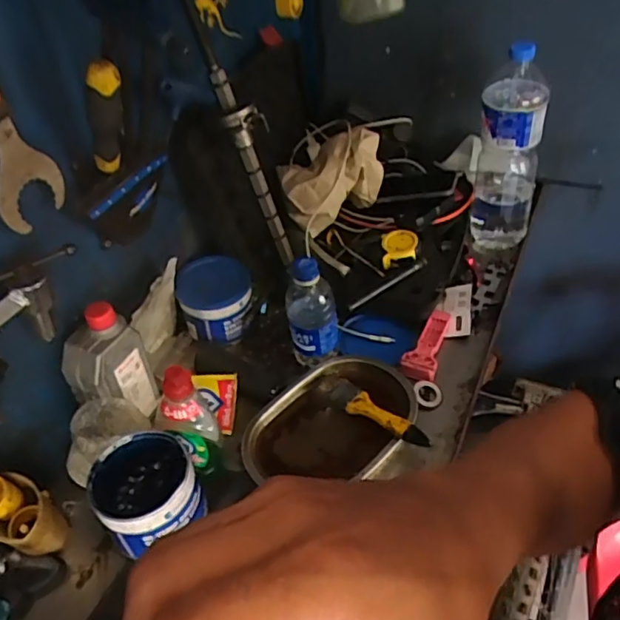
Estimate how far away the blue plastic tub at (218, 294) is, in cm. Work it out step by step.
Edges: (213, 255), (213, 342)
Real size ~ 12.3 cm
Size in pixels = 342 - 255 = 87 px
Focal length ~ 580 px
Distance from the camera = focal length * real size / size in pixels = 580 * 12.3 / 87 = 82.0 cm
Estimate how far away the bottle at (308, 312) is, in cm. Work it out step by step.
Edges: (300, 258), (321, 361)
Real size ~ 13.6 cm
Size in pixels = sqrt((321 - 300)**2 + (361 - 258)**2) = 105 px
Distance from the camera = focal length * real size / size in pixels = 580 * 13.6 / 105 = 75.1 cm
